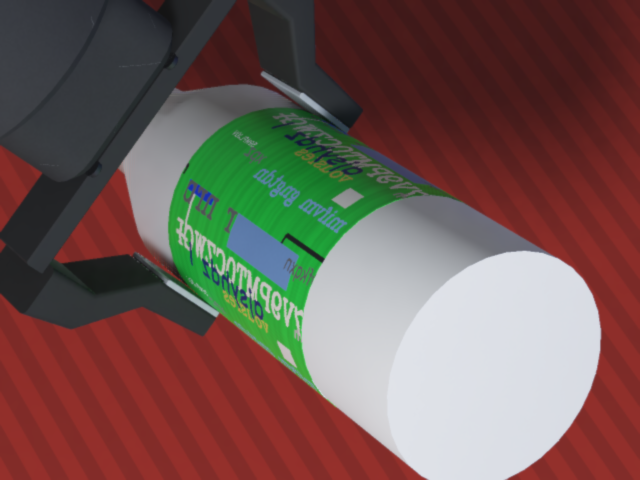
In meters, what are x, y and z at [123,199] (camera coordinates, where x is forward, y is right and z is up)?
(0.720, -0.070, 0.014)

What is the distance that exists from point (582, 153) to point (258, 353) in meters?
0.138

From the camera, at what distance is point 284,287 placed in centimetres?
50.0

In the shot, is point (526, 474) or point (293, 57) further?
point (526, 474)

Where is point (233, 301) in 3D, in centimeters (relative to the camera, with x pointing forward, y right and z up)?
(52.7, -2.2, -1.6)

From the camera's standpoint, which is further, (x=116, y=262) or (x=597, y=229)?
(x=597, y=229)

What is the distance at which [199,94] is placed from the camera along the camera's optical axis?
57.1 cm

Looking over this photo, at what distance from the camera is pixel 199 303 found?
0.554 m

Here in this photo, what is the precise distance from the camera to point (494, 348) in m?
0.473

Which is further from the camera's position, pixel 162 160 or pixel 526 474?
pixel 526 474

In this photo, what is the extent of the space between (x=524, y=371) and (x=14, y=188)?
29.2 centimetres

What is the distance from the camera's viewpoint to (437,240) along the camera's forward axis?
0.473 metres

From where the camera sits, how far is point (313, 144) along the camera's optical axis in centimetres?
53.0

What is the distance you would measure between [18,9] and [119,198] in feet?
0.827

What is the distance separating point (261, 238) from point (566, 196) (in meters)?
0.231

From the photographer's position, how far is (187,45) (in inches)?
20.69

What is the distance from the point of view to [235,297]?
20.64 inches
